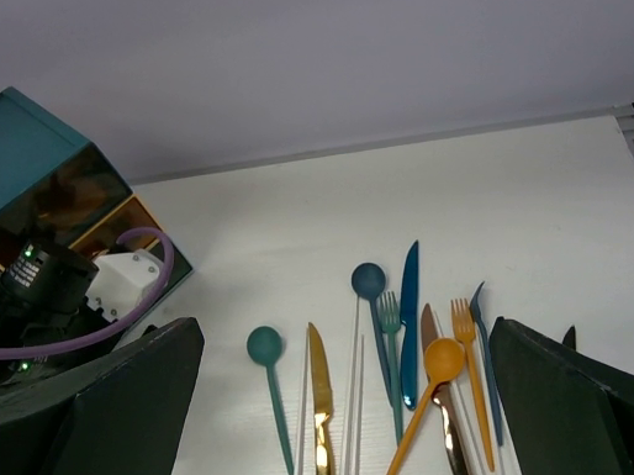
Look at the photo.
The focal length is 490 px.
> Suppose the teal spoon at 265,346 stays put and the dark blue handle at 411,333 is blown toward it. Would the dark blue handle drift to the right in the photo?
no
> If someone at the camera is told to take the leftmost of the two, which do they pick, the orange spoon at 443,360 or the teal spoon at 265,346?
the teal spoon
> If the dark blue handle were removed, would the number of items to the right of the gripper, from the camera's view, go down?
yes
